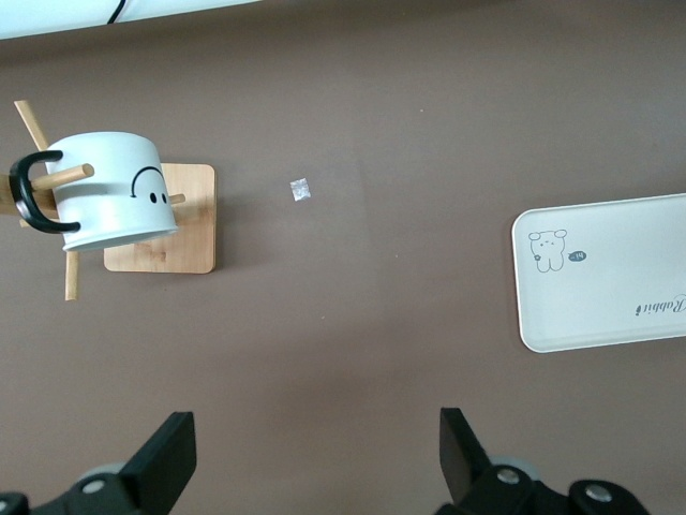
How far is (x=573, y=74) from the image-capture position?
62.4 cm

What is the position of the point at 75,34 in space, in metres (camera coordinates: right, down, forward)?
(-0.398, -0.334, 0.605)

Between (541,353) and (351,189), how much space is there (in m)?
0.39

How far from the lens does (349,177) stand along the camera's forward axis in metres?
0.62

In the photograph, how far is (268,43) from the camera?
2.007 ft

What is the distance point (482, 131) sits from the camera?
2.050 feet

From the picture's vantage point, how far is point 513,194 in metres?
0.63

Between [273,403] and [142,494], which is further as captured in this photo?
[273,403]

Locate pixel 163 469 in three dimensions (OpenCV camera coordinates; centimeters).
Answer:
(-5.5, 6.2, 12.4)

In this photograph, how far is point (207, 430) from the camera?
0.63 m

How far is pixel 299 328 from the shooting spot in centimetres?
63.1

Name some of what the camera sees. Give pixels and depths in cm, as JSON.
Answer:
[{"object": "small scrap", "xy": [301, 190], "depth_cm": 62.3}, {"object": "tray", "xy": [622, 269], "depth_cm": 63.6}, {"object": "cup", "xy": [113, 192], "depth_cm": 33.6}]

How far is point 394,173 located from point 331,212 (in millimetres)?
112

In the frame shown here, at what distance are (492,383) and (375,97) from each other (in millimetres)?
472

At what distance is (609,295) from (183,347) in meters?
0.66

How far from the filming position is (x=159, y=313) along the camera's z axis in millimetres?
625
